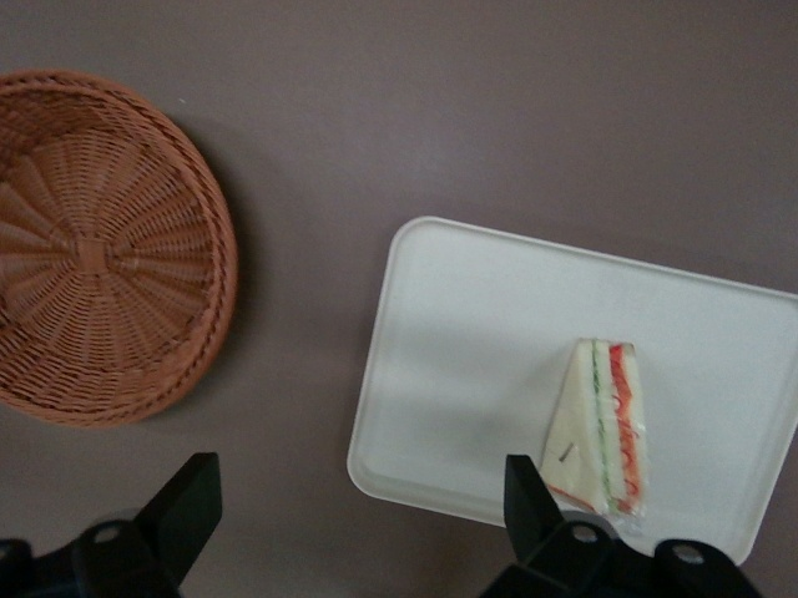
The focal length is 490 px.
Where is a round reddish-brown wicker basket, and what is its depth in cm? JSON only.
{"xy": [117, 242], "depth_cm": 42.8}
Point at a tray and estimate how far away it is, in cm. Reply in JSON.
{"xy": [483, 314], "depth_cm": 43.0}
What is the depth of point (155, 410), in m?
0.409
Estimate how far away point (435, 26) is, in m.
0.397
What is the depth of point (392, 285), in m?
0.431
